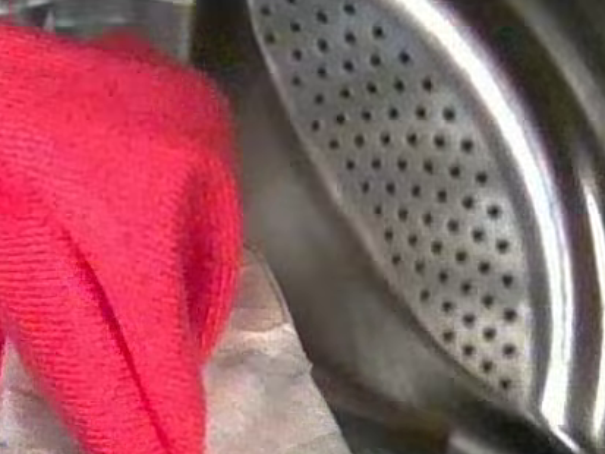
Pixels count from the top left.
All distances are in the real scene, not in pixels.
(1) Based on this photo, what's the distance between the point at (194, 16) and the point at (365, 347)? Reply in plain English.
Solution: The direct distance between the point at (194, 16) and the point at (365, 347) works out to 18.5 cm.
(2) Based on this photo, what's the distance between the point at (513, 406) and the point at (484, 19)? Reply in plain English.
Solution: The direct distance between the point at (513, 406) and the point at (484, 19) works out to 18.6 cm.
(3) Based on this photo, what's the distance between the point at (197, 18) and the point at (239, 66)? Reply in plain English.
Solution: The direct distance between the point at (197, 18) and the point at (239, 66) works out to 3.1 cm.
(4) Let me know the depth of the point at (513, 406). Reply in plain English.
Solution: In this image, the depth of the point at (513, 406) is roughly 50.2 cm.
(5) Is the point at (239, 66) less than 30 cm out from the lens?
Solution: No
